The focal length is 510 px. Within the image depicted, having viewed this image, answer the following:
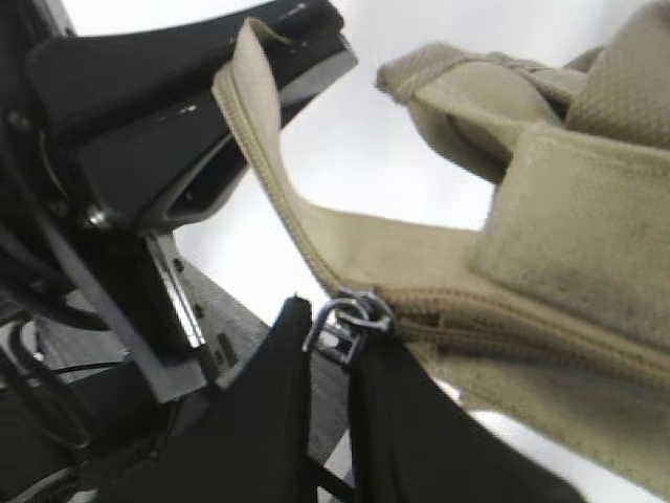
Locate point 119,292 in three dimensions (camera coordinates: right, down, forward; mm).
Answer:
(-63, 18, 150)

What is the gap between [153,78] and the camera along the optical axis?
13.6cm

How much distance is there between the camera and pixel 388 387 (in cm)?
8.1

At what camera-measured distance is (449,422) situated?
7.2cm

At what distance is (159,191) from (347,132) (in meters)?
0.258

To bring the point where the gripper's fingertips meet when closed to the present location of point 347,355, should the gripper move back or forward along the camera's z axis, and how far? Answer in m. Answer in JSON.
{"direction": "back", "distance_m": 0.022}

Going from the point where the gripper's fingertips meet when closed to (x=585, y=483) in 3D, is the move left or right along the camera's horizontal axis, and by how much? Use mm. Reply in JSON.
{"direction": "right", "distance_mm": 157}

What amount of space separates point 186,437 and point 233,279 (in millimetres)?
421

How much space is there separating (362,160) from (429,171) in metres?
0.054

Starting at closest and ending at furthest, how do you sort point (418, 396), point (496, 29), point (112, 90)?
point (418, 396), point (112, 90), point (496, 29)

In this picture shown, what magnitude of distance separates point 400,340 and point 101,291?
0.093 metres

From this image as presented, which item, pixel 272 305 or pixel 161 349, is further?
pixel 272 305

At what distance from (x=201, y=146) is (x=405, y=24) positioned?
0.815 ft

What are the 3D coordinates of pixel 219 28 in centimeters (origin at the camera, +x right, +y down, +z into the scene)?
(-3.2, -5.5, 14.0)

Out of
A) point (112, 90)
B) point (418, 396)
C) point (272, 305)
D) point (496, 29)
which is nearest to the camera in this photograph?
point (418, 396)

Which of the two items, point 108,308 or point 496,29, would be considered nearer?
point 108,308

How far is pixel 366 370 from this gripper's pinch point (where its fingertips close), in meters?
0.035

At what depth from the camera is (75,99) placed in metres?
0.136

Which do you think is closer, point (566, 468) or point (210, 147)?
point (210, 147)

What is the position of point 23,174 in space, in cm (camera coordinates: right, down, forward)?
(-8.4, -1.5, 13.8)

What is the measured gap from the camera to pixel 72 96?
0.136 m

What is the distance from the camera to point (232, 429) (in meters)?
0.071

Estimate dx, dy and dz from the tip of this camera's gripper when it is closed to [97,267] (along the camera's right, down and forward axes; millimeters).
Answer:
(-67, -15, 25)

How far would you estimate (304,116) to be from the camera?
40.4 cm

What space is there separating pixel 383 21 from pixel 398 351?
31.0 cm

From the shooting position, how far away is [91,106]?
0.136m

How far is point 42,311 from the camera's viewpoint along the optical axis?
15.8cm
